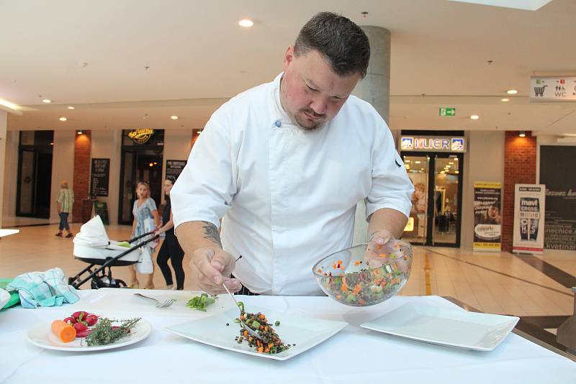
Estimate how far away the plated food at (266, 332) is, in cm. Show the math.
Edge pixels: (235, 318), (290, 347)
Real size ≈ 13.4 cm
Size in pixels = √((290 − 235)² + (347 − 318)²) = 62 px
Focal length ≈ 470 px
Depth = focal length × real size / size in pixels = 470 × 13.4 / 62 = 101.6 cm
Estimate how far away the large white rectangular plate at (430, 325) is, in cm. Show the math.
Edge pixels: (361, 326), (518, 317)
Real size ≈ 39.1 cm
Size in pixels = √((518 − 361)² + (326 − 317)²) = 157 px
Depth = focal length × real size / size in pixels = 470 × 39.1 / 157 = 117.1 cm
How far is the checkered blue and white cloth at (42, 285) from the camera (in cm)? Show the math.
Edge pixels: (6, 289), (67, 279)
Real size ≈ 17.7 cm
Size in pixels = √((67 − 6)² + (289 − 279)²) = 62 px
Depth = focal length × real size / size in pixels = 470 × 17.7 / 62 = 134.2 cm
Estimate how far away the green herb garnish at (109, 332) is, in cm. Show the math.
Edge pixels: (85, 344), (140, 318)
Real size ≈ 13.0 cm
Size in pixels = √((140 − 85)² + (344 − 318)²) = 61 px
Depth = focal length × real size / size in pixels = 470 × 13.0 / 61 = 100.2 cm
